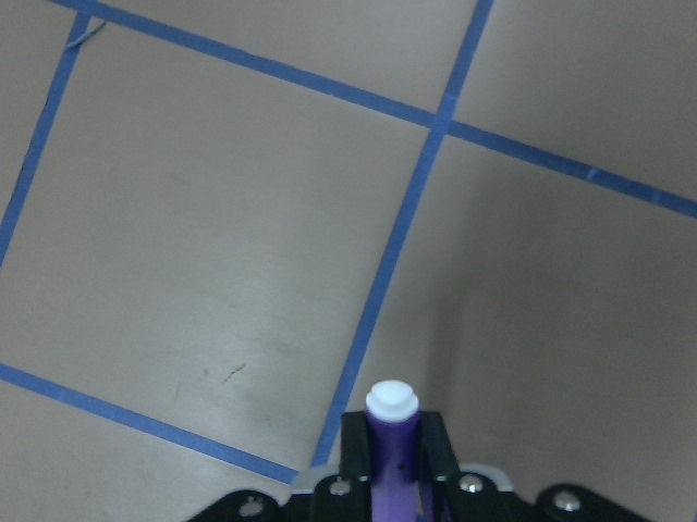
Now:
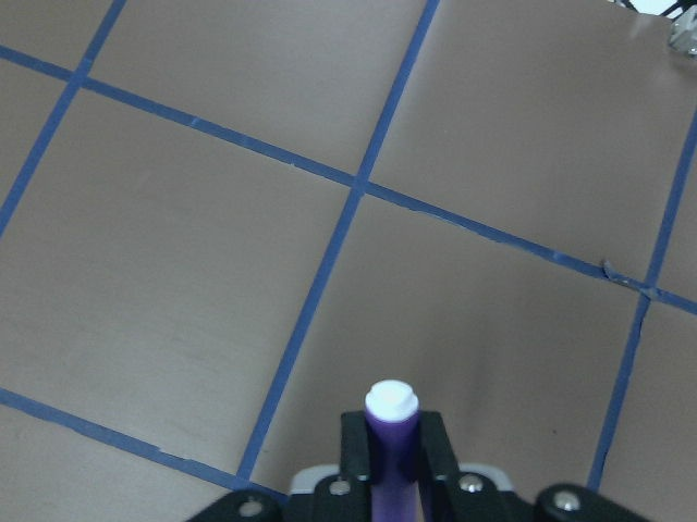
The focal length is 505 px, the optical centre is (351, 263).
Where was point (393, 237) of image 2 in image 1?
out of view
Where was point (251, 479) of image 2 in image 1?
out of view
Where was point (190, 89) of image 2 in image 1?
[582, 131]
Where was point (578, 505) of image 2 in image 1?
on the gripper
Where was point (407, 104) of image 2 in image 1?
out of view
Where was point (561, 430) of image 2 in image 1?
out of view
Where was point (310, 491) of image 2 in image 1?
on the gripper
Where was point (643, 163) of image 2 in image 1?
out of view
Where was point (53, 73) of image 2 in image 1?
[410, 119]
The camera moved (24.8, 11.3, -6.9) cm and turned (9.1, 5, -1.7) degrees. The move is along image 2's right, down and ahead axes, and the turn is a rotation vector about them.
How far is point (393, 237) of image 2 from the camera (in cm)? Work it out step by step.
Same point in image 1: out of view, so can't triangulate
Depth by eye ≈ 39.6 cm
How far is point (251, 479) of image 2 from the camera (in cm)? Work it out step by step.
Same point in image 1: out of view, so can't triangulate
Depth by eye ≈ 36.0 cm
